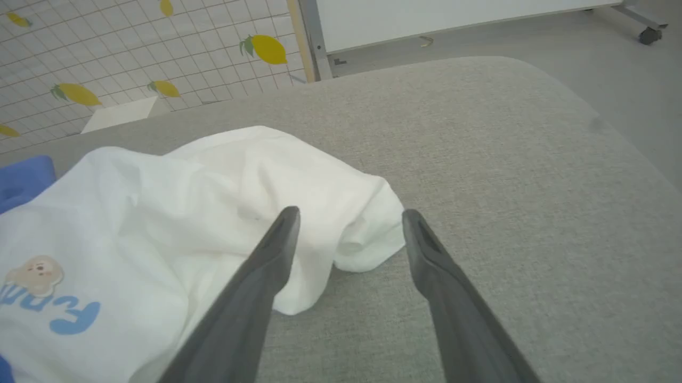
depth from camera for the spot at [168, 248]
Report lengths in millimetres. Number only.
152
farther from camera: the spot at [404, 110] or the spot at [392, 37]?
spot at [392, 37]
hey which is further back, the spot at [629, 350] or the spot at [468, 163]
spot at [468, 163]
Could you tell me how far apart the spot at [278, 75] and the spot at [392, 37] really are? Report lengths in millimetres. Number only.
439
